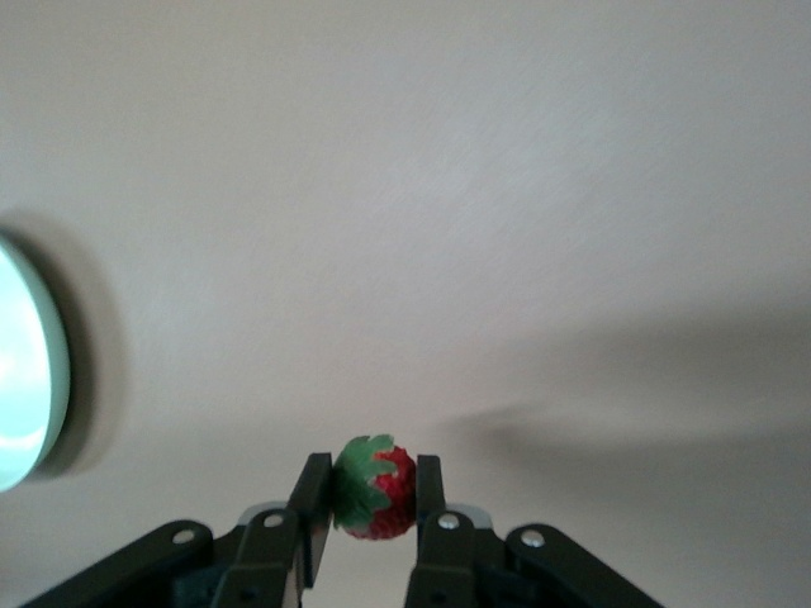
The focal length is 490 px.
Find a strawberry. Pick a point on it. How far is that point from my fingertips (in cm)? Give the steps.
Where the fingertips would meet: pixel (376, 484), depth: about 16.4 cm
Strawberry: pixel (375, 487), depth: about 14.4 cm
Forward = object depth - fingertip depth = 14.4 - 16.4 = -2.0 cm
Right of the fingertips: about 0.1 cm
Down from the fingertips: about -0.7 cm
Straight-line distance = sqrt(forward^2 + right^2 + down^2) = sqrt((-2.0)^2 + 0.1^2 + (-0.7)^2) = 2.1 cm
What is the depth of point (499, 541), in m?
0.116
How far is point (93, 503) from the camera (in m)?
0.354
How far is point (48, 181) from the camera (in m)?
0.332
